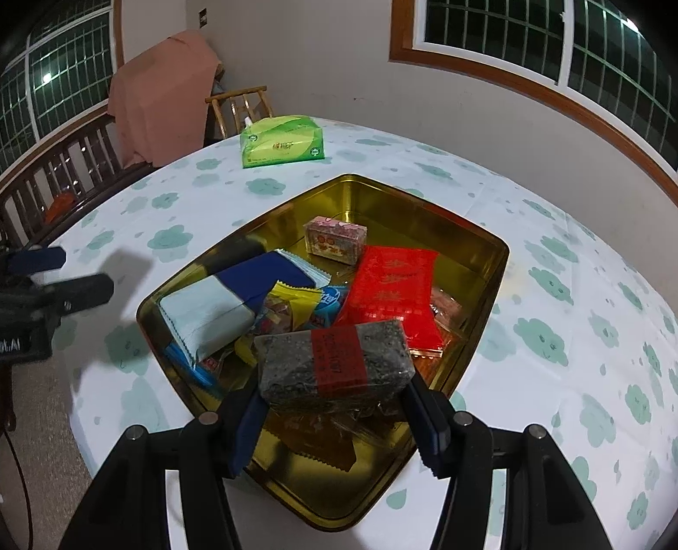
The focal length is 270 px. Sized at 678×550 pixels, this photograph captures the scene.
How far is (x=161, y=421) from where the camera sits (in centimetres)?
13.1

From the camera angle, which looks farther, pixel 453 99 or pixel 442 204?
pixel 453 99

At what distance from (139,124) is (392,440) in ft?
7.385

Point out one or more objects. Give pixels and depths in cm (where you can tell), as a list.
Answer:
- gold tin [482, 294]
- red band [335, 363]
- yellow candy [292, 299]: 16.0 cm
- small pink box [335, 239]: 22.3 cm
- blue-and-pale packet [217, 307]: 15.5 cm
- red packet [393, 290]: 15.8 cm

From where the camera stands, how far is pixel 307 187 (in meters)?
0.344

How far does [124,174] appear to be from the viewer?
147.5cm

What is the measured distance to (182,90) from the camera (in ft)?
4.399

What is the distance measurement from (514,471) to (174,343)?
18.7 centimetres

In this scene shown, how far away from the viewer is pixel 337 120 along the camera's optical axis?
4.294 ft

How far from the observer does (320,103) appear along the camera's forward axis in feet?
4.305

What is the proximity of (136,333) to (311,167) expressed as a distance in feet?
1.083

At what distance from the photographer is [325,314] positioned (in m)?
0.160

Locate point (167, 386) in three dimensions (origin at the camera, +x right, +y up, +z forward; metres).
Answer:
(-0.123, -0.078, 0.150)

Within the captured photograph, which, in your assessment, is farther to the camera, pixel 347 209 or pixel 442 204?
pixel 442 204

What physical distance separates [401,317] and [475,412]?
0.091m

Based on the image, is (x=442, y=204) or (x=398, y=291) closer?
(x=398, y=291)

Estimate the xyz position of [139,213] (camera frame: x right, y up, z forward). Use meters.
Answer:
(-0.303, 0.102, 0.318)

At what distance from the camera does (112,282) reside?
114 millimetres
